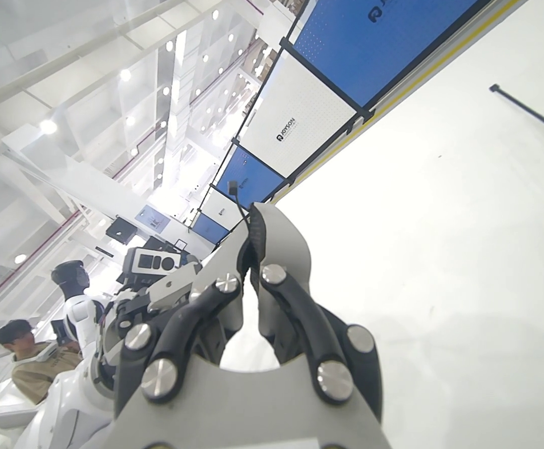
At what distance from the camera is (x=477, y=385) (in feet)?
0.430

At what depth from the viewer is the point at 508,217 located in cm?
17.1

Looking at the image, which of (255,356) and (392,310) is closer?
(392,310)

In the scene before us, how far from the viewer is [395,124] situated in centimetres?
39.4

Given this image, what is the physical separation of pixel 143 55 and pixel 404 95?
6600 mm

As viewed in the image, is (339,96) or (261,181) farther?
(261,181)

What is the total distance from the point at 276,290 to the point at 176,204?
822.3 centimetres

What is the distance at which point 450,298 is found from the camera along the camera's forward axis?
16.9cm

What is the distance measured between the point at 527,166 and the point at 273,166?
3.123 metres

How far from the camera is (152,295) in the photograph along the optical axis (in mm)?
190

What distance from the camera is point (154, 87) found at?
6.712 m

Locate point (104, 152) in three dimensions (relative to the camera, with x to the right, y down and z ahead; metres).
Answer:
(-5.232, -2.263, 6.661)

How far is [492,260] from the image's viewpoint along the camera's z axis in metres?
0.162

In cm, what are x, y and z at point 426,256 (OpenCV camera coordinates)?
(13.3, 2.7, 20.5)

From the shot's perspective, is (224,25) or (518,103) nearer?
(518,103)

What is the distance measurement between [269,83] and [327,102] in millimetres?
622

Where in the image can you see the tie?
[233, 186]

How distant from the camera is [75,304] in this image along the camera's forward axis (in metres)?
1.272
